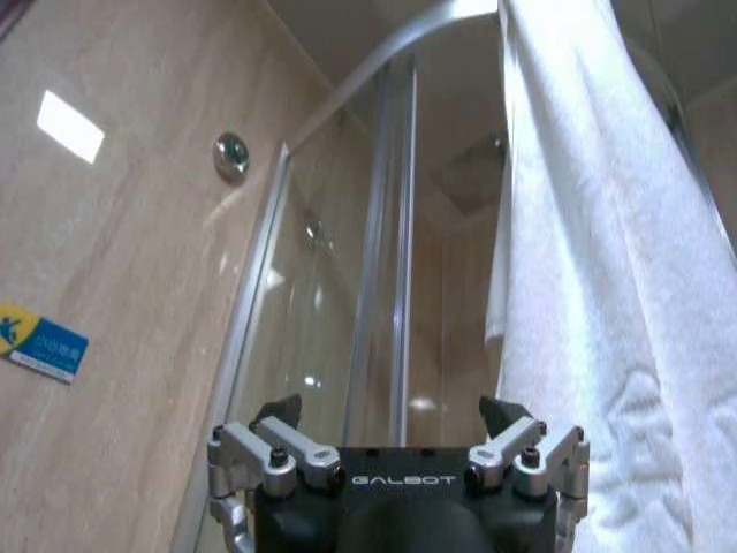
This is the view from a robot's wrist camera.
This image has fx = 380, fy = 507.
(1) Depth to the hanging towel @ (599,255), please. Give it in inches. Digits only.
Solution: 15.2
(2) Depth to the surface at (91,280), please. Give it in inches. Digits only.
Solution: 26.8
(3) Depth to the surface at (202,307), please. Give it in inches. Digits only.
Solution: 32.7
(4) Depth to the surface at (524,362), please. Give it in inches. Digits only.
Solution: 14.5
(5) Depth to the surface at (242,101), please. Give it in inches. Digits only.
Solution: 41.0
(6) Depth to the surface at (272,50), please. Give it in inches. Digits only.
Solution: 46.7
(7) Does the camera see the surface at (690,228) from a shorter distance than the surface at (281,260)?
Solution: yes
